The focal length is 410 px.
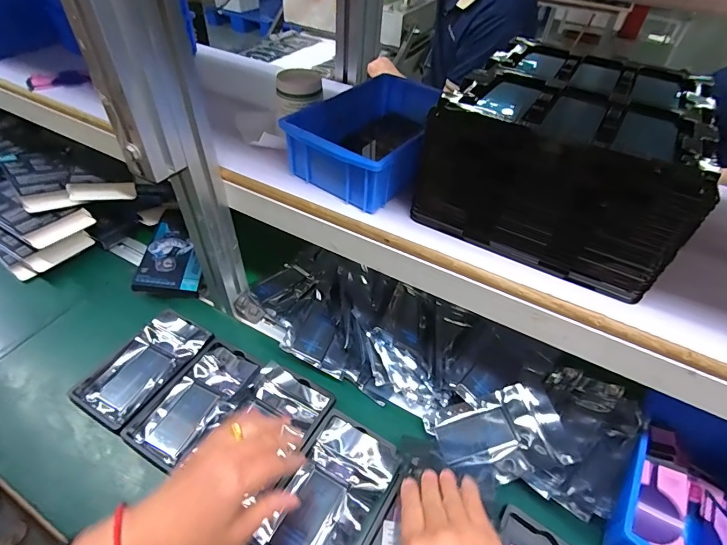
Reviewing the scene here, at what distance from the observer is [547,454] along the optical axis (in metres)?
0.438

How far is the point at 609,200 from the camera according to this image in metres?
0.314

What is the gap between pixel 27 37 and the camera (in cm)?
69.8

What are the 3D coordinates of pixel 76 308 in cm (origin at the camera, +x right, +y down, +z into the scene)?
(-42.4, 5.4, 60.7)

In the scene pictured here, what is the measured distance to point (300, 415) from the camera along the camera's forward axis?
508mm

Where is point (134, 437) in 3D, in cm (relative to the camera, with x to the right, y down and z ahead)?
(-26.6, 19.2, 47.7)

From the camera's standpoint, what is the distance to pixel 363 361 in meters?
0.539

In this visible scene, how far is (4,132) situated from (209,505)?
91.4 cm

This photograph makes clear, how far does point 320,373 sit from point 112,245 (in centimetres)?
43.5

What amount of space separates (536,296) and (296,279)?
39.0 cm

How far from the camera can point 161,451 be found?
18.68 inches

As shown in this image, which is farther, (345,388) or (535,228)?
(345,388)

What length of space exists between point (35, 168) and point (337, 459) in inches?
27.80

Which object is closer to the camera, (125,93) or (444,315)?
(125,93)

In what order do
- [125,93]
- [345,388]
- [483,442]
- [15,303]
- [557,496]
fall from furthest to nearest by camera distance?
1. [15,303]
2. [345,388]
3. [483,442]
4. [557,496]
5. [125,93]

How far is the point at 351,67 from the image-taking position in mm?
647

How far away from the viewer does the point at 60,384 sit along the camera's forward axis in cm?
51.8

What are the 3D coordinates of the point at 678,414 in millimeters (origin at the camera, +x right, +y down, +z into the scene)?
(413, 187, 538)

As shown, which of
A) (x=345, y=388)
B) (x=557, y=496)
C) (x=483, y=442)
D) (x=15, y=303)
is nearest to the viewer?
(x=557, y=496)

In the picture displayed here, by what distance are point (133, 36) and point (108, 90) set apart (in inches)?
1.97

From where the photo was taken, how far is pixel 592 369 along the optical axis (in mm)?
510

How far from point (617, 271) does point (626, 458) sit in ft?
0.734

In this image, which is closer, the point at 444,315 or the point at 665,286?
the point at 665,286
